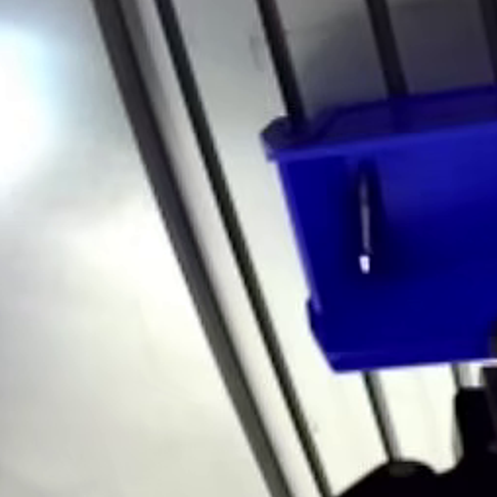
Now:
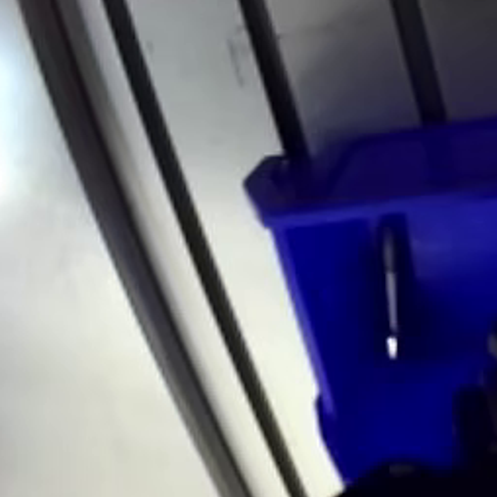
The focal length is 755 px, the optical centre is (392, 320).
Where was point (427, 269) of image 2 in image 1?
[393, 204]
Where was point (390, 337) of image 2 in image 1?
[363, 255]
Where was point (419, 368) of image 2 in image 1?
[389, 282]
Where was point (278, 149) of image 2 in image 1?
[285, 113]
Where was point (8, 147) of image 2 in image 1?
[76, 109]
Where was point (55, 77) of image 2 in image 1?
[117, 57]
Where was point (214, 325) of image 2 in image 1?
[229, 250]
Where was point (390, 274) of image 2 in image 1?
[364, 207]
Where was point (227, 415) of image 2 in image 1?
[236, 325]
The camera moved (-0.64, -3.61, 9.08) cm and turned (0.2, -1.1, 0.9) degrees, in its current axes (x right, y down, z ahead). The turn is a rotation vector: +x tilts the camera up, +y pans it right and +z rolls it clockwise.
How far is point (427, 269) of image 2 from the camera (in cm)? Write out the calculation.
Same point in image 1: (393, 204)
Lens distortion: small
Corrected for the turn = (393, 204) rotated by (-0.2, 1.1, -0.9) degrees = (406, 207)
Disparity in y = 207 − 269 = -62 px
Pixels from centre = 207 − 320 = -113 px
Depth = (focal length × move down − pixels from centre × move ahead) ÷ disparity = (755 × (-3.61) − (-113) × 9.08) ÷ (-62) = (-2725.55 − (-1026.04)) ÷ (-62) = -1699.51 ÷ (-62) = 27.4 cm
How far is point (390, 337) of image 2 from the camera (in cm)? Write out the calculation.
Same point in image 1: (363, 255)
Lens distortion: small
Corrected for the turn = (363, 255) rotated by (-0.2, 1.1, -0.9) degrees = (377, 258)
Disparity in y = 258 − 337 = -79 px
Pixels from centre = 258 − 320 = -62 px
Depth = (focal length × move down − pixels from centre × move ahead) ÷ disparity = (755 × (-3.61) − (-62) × 9.08) ÷ (-79) = (-2725.55 − (-562.96)) ÷ (-79) = -2162.59 ÷ (-79) = 27.4 cm
